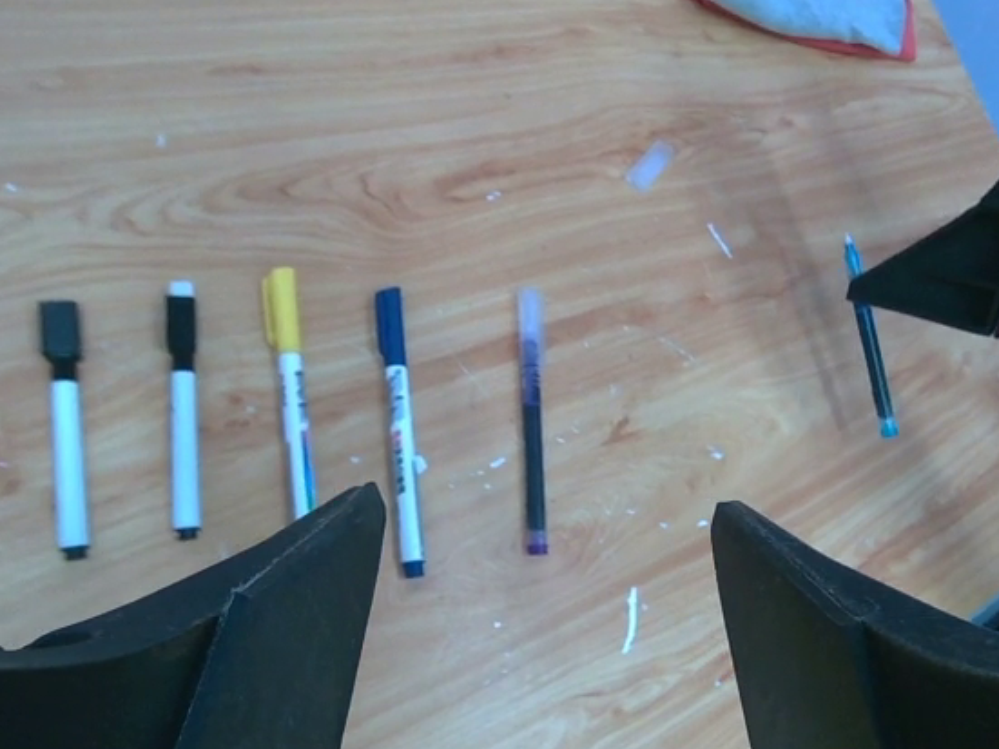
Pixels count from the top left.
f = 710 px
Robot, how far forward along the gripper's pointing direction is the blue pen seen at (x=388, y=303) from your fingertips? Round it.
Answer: Close to 18 cm.
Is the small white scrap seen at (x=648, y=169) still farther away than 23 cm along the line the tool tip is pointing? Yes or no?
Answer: Yes.
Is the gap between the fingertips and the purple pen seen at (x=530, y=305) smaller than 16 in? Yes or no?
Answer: Yes.
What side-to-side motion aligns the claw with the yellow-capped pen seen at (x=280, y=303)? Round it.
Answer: Probably 12 cm to the left.
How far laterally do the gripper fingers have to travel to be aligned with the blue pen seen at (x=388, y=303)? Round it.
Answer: Should be 8 cm to the left.
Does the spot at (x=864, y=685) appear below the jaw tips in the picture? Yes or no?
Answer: Yes.
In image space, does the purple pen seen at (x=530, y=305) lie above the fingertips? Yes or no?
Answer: Yes.
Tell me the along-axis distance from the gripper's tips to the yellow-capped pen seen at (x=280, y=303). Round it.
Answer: I'd say 16 cm.
